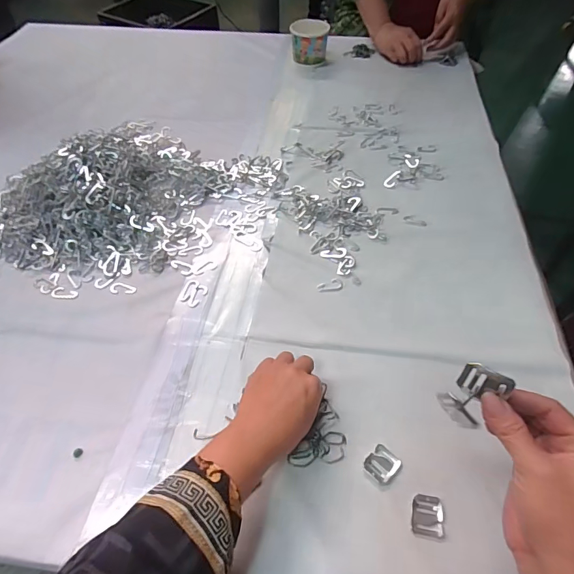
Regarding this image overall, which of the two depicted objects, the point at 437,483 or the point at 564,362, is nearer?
the point at 437,483

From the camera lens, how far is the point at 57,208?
2.040ft

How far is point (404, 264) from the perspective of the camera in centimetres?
59.0

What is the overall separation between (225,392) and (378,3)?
1027 millimetres

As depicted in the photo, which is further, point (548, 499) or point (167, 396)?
point (167, 396)

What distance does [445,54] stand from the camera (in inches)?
39.62

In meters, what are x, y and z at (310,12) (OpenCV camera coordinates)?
(0.135, -1.602, 2.381)

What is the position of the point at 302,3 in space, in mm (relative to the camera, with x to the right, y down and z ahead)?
(89, -1654, 2386)

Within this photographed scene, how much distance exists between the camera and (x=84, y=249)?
619 mm

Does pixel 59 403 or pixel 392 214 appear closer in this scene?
pixel 59 403

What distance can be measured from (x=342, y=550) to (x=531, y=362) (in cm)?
30.0

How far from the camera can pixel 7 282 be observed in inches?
23.57

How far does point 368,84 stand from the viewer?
0.959 m

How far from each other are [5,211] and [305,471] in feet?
1.986

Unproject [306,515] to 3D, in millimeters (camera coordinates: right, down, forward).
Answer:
(19, 224, 400)

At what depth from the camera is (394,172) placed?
0.733m

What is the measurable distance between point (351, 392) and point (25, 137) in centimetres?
84.3

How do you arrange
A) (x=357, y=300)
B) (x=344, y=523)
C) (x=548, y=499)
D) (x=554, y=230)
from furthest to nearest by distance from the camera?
(x=554, y=230) > (x=357, y=300) > (x=344, y=523) > (x=548, y=499)

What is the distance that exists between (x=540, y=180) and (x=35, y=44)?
2.317m

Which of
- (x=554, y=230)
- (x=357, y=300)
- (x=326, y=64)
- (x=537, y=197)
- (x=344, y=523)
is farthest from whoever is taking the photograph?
(x=537, y=197)

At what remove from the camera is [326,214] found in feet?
2.171

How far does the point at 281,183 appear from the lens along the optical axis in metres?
0.727

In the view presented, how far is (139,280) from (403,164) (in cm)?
50.5
